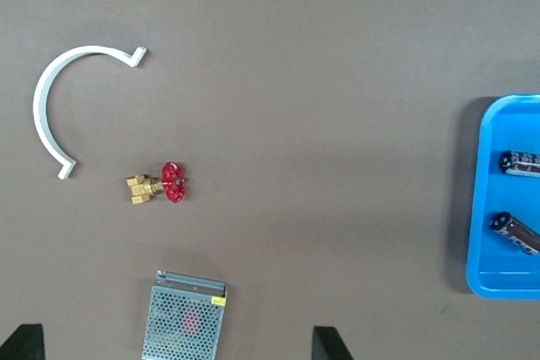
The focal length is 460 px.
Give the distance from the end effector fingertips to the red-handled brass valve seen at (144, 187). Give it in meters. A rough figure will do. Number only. 0.43
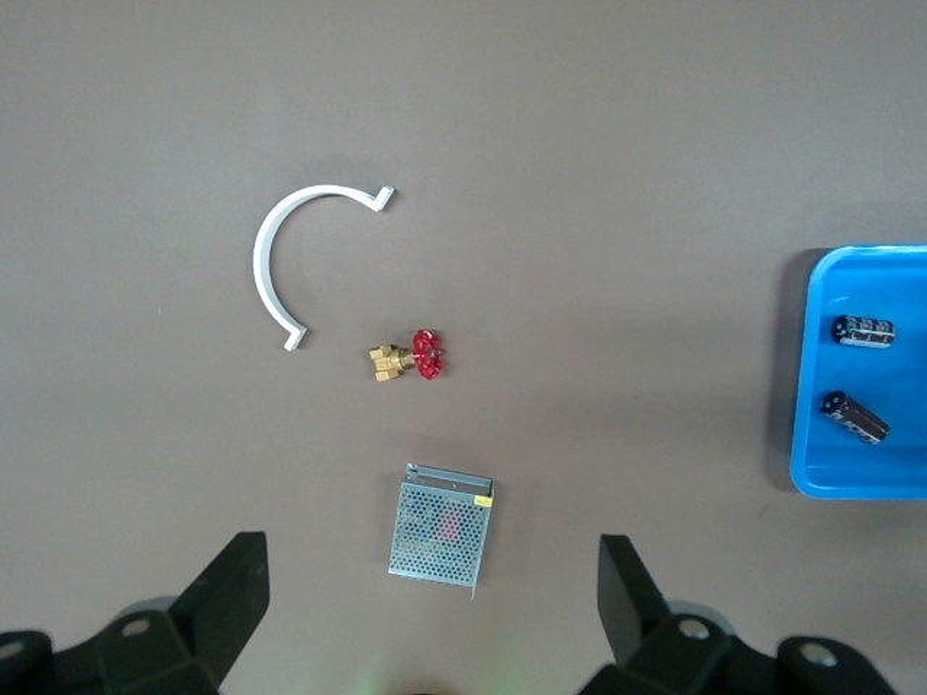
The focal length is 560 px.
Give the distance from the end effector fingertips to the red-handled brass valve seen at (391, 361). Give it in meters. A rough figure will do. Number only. 0.43
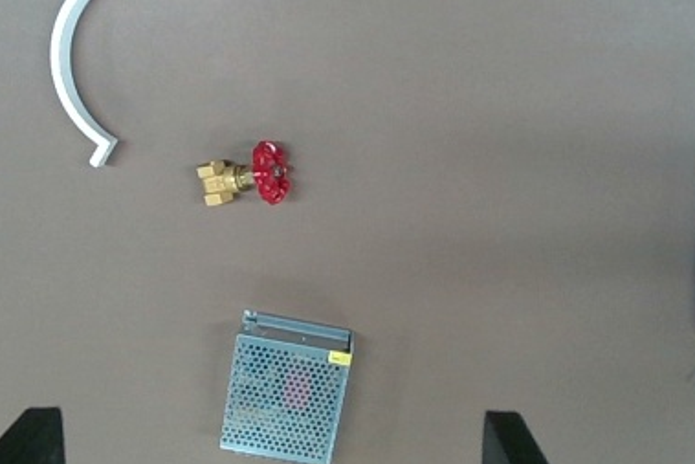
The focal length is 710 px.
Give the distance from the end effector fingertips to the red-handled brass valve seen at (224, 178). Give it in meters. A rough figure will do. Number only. 0.43
